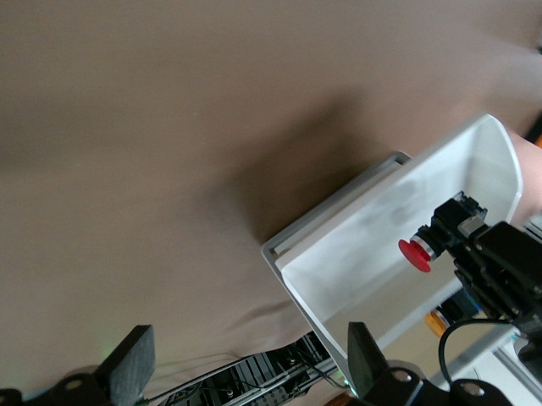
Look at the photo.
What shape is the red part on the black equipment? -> It is round, like a flat disc or mushroom cap.
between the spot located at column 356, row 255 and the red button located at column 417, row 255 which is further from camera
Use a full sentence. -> The more distant is the spot located at column 356, row 255.
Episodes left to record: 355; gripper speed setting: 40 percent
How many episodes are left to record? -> 355 episodes
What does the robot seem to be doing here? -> It isn't clear, but the gripper is open and not holding anything, so it may be moving or waiting.
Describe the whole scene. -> The view is tilted, with a large plain beige-pink surface filling much of it. On the right are a white open container with a grey edge and some black equipment with a red knob-like part. Two dark gripper fingers reach in from the bottom, with cables and metal parts between them.
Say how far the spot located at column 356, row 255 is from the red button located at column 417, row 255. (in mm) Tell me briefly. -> I'd say 107 mm.
